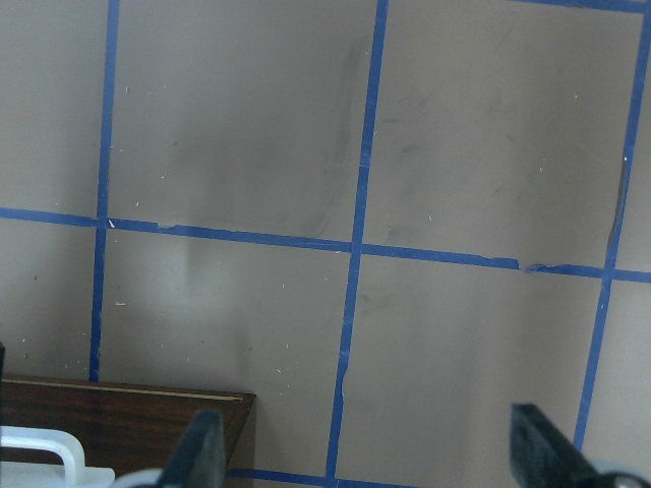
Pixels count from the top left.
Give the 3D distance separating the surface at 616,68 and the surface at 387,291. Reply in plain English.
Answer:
The distance is about 28.9 cm.
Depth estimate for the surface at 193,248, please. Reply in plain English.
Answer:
The surface at 193,248 sits about 45.2 cm away.
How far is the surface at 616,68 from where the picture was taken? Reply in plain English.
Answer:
Roughly 42.2 cm.
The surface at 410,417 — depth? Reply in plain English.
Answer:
Roughly 46.5 cm from the viewpoint.
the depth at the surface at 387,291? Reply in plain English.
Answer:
45.2 cm, roughly.
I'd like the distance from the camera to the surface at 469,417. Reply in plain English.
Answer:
Somewhere near 46.4 cm.
